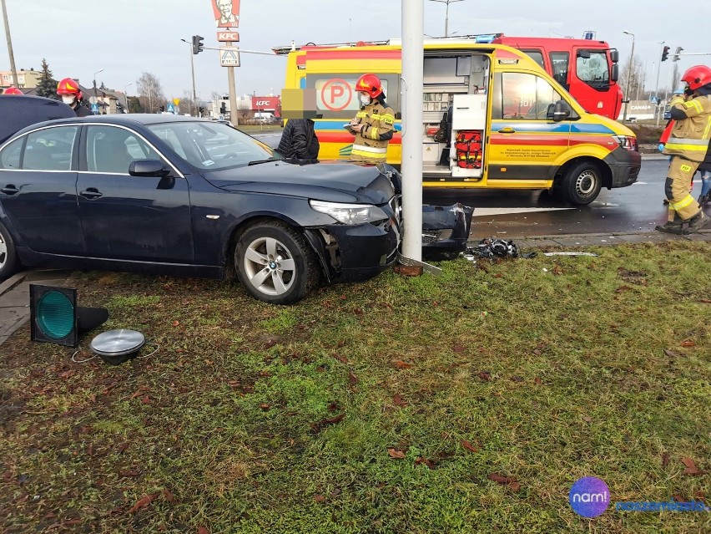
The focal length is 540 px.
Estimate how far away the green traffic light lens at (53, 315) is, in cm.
394.3
